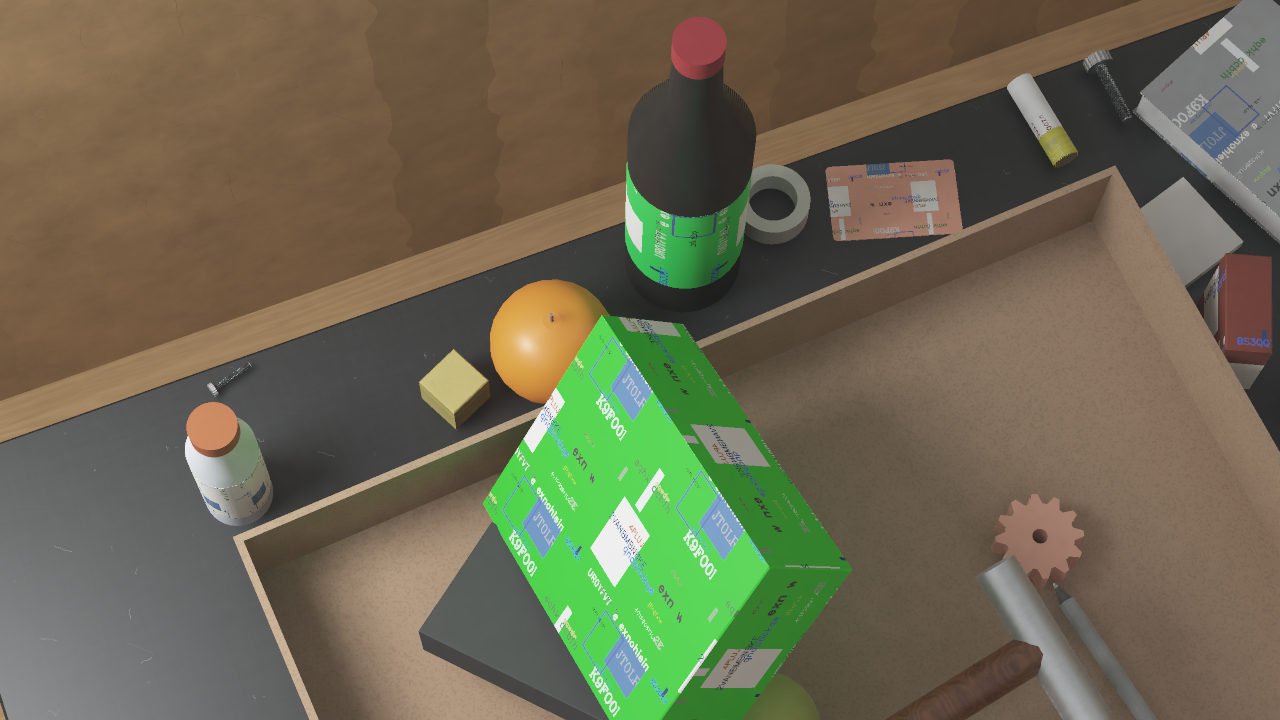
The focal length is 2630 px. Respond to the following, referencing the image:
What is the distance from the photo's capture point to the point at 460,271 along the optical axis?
2379mm

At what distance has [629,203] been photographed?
5.293 feet

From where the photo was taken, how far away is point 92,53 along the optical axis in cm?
186.0

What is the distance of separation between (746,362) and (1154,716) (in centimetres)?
33.7

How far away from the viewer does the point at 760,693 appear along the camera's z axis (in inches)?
59.15

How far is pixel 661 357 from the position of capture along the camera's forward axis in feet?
5.030

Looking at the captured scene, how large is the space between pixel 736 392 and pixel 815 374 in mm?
53

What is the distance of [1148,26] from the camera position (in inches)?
97.69

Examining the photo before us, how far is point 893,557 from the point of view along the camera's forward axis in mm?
1649

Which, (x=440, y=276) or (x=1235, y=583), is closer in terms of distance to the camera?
(x=1235, y=583)

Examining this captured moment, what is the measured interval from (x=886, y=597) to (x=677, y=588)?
217 mm

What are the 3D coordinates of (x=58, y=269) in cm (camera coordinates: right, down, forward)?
(-47.4, -7.4, 214.1)

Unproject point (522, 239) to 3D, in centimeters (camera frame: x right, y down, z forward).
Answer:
(-10.7, -11.0, 239.2)

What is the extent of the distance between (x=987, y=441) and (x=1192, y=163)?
0.247m

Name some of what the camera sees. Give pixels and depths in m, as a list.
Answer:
- gear (1044, 530): 1.635 m
- bolt (227, 379): 1.681 m

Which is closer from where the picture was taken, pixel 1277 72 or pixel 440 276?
pixel 1277 72

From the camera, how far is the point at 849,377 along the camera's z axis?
66.63 inches

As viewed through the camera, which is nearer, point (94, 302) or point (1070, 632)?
point (1070, 632)
